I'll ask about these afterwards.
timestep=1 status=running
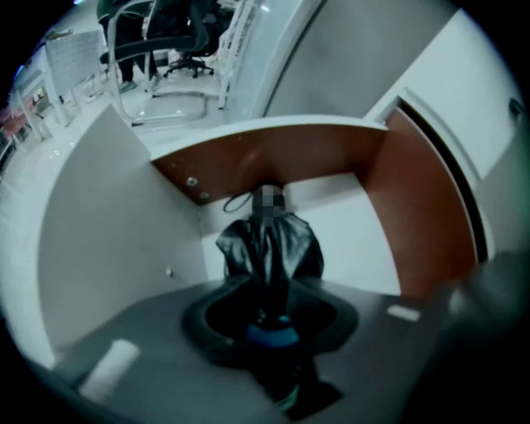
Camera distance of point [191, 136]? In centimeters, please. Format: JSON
{"answer_cm": 8.4}
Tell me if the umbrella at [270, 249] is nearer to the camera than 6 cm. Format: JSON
{"answer": false}
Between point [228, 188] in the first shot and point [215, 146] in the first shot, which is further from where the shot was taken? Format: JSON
{"answer": "point [228, 188] in the first shot"}
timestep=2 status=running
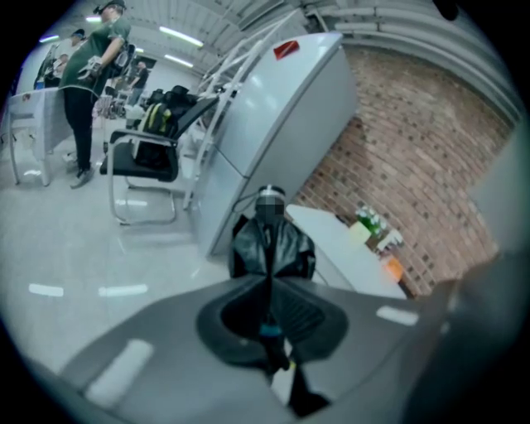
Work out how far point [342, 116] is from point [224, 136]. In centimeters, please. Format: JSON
{"answer_cm": 73.8}
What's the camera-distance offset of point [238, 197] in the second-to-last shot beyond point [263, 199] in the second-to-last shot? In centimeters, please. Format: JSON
{"answer_cm": 4.0}
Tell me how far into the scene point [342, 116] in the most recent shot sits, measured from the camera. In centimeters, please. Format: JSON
{"answer_cm": 59.3}
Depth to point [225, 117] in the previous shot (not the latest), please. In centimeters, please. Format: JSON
{"answer_cm": 62.2}
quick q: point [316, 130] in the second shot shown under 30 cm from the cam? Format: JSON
{"answer": false}
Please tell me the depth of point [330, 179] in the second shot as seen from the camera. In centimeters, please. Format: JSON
{"answer_cm": 82.3}
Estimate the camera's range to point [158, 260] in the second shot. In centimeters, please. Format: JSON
{"answer_cm": 61.8}
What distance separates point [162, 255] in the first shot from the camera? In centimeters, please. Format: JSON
{"answer_cm": 7.7}
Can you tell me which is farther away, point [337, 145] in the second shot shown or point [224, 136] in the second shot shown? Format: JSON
{"answer": "point [337, 145] in the second shot shown"}
